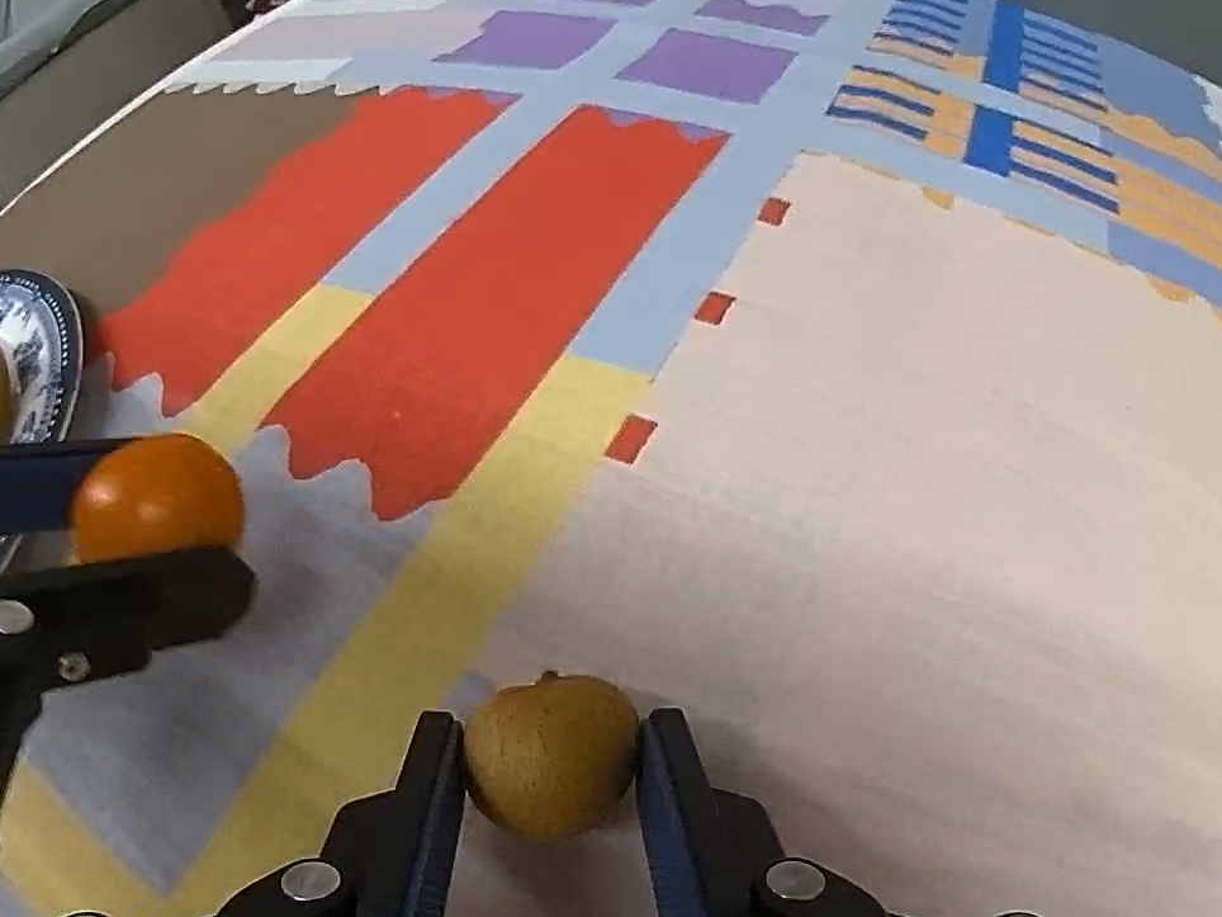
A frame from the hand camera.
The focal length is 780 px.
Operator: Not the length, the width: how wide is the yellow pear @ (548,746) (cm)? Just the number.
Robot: 2.4
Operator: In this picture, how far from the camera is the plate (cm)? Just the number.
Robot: 22.6
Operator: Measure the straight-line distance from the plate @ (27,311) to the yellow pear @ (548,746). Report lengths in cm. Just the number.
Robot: 24.7
